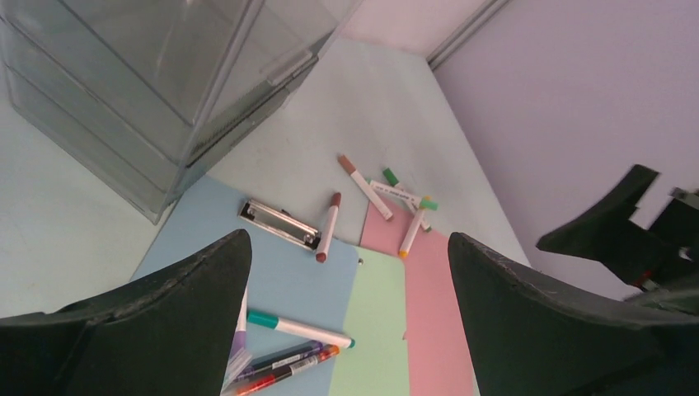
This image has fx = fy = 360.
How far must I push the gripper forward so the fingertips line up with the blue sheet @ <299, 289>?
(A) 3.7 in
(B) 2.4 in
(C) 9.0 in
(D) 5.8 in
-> (A)
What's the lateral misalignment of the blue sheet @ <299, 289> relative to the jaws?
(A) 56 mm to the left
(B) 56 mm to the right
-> (A)
